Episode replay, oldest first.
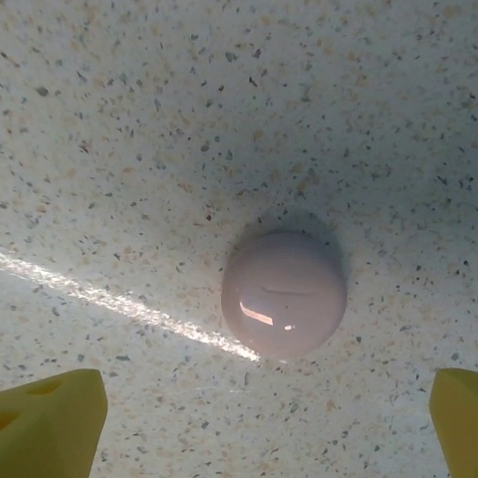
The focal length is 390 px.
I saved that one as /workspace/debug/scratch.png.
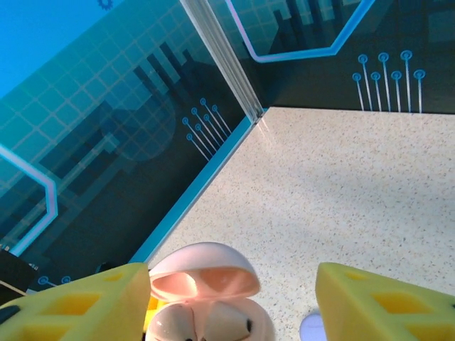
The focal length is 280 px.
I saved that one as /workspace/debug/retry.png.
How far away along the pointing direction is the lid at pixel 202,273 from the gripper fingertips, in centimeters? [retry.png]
0.6 cm.
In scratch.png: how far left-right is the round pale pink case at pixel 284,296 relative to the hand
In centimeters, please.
0.7 cm right.
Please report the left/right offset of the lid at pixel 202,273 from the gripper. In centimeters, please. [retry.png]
1.1 cm left.
